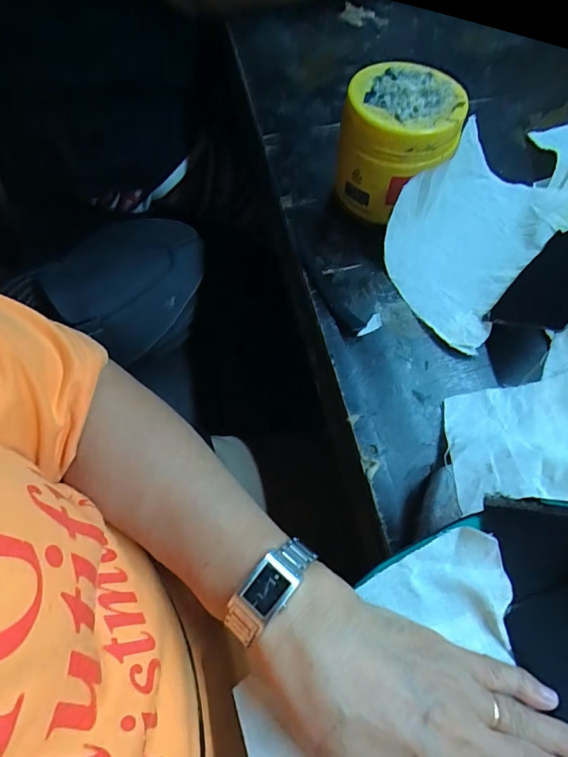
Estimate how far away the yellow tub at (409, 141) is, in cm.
36.9
